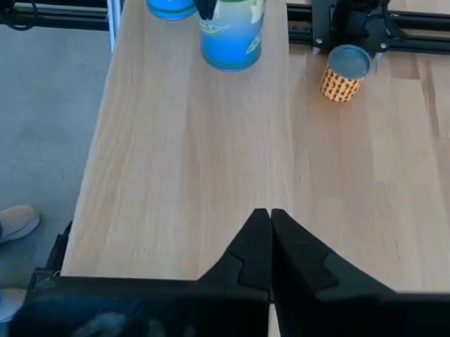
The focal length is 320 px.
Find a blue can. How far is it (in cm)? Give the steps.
Pixel: (232, 32)
Edge pixels: (200, 29), (261, 29)
Size in pixels = 261 - 200 = 61 px
Real size ≈ 5.9 cm
Distance = focal length * real size / size in pixels = 320 * 5.9 / 61 = 31.0 cm
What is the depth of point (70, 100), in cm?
143.9
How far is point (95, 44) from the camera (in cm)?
157.5
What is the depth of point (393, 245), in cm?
42.4
